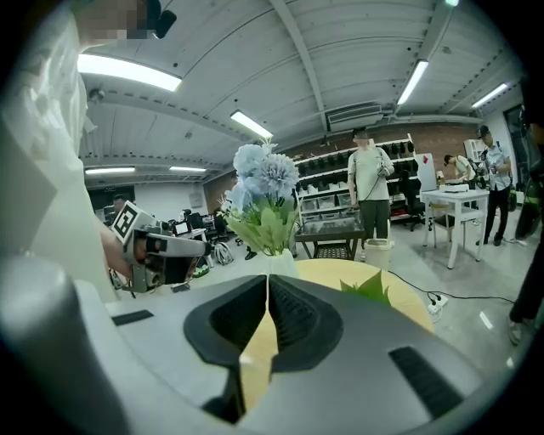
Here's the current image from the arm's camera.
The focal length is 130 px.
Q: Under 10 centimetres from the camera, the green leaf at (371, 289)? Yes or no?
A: No.
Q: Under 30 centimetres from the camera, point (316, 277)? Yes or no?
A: No.
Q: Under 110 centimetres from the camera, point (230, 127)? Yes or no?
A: No.
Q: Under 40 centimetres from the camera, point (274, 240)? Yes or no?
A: Yes.
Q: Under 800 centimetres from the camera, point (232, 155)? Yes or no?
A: Yes.
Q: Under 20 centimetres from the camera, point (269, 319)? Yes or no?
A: No.
